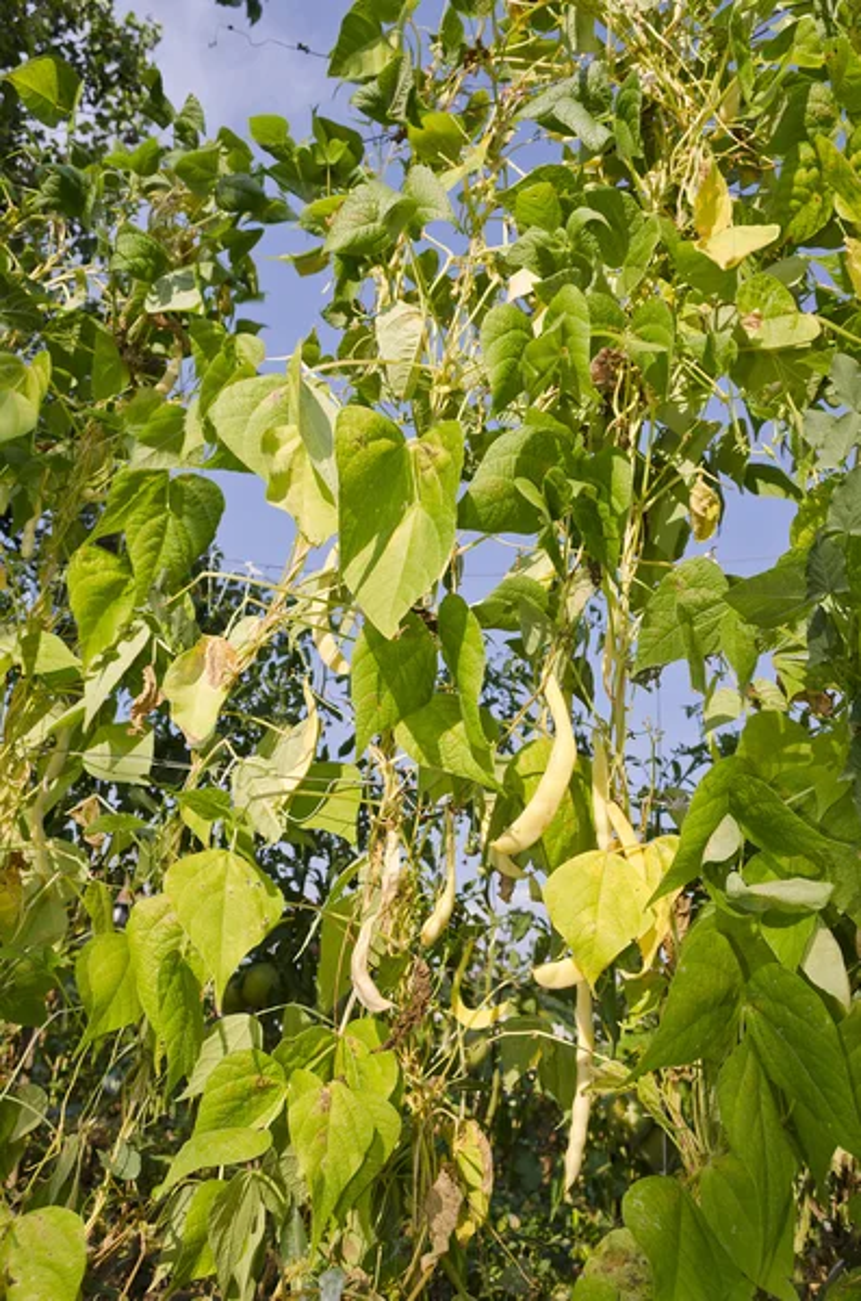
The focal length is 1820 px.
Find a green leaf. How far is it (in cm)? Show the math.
Position in the image: (397, 510)
Edges: (391, 636), (395, 426)
Span in the image = sqrt((395 - 391)^2 + (636 - 426)^2) = 210 px
Actual span: about 12.1 cm
Depth = focal length * actual span / span in the image = 1820 * 12.1 / 210 = 104.9 cm
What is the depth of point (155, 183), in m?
1.555
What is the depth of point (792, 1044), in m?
0.968
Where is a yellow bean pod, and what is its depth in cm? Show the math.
Position in the image: (547, 781)
Edges: (521, 853), (554, 675)
Span in the image = sqrt((554 - 521)^2 + (853 - 675)^2) = 181 px
Actual span: about 10.7 cm
Depth = focal length * actual span / span in the image = 1820 * 10.7 / 181 = 107.6 cm
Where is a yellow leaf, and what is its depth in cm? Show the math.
Position in the image: (712, 202)
Edges: (710, 237), (712, 159)
Span in the image = sqrt((712 - 710)^2 + (237 - 159)^2) = 78 px
Actual span: about 5.2 cm
Depth = focal length * actual span / span in the image = 1820 * 5.2 / 78 = 121.3 cm
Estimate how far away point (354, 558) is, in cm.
103.5
